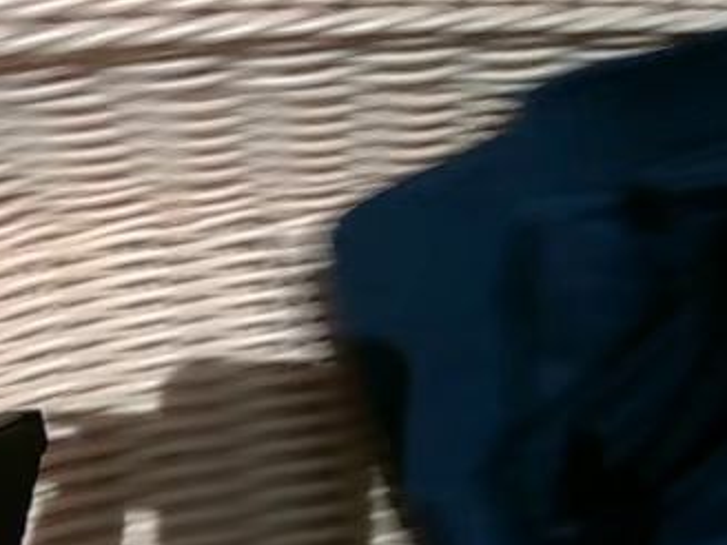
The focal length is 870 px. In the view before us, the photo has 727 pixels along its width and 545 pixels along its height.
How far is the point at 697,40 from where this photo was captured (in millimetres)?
184

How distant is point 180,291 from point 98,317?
0.060 feet

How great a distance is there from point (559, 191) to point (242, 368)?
7.4 centimetres

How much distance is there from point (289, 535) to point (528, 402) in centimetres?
5.6

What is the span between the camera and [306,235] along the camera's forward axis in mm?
194

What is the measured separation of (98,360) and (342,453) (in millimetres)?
55

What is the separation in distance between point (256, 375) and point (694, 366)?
0.292ft

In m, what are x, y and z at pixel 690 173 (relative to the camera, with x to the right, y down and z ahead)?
(0.065, -0.019, 0.179)

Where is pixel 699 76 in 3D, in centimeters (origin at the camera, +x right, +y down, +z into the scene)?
(6.7, -3.9, 18.3)

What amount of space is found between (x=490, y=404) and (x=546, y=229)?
0.116 feet

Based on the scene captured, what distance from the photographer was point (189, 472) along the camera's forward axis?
177 mm

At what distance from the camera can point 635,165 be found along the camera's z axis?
179mm

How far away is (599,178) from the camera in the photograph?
0.579 ft

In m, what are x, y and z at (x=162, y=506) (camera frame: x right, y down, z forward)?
(-0.041, 0.048, 0.174)

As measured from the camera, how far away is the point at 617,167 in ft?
0.58

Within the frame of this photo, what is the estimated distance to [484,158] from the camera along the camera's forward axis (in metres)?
0.18

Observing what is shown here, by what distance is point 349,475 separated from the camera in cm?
18.1

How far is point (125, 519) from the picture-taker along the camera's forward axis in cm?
17.2
